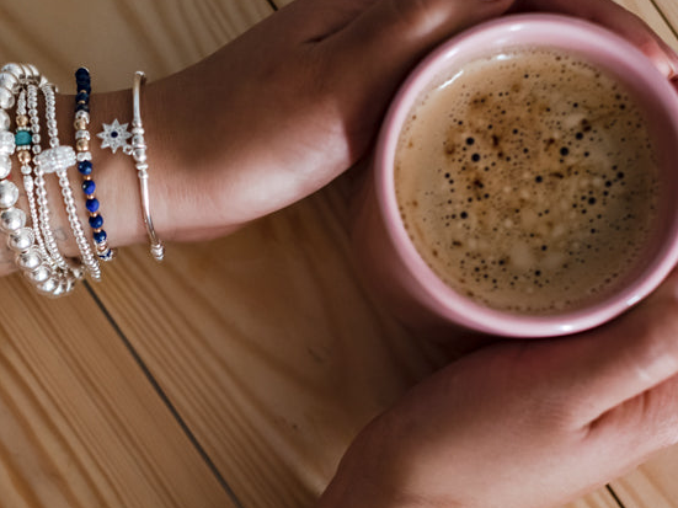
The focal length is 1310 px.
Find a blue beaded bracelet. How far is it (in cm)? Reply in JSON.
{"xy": [87, 161], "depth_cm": 37.3}
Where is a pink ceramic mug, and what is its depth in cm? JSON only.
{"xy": [460, 309], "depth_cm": 33.5}
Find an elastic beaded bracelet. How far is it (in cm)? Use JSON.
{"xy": [7, 188], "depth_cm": 37.2}
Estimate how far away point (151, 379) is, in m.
0.42
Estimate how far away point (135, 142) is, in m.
0.38
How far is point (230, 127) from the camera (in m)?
0.38
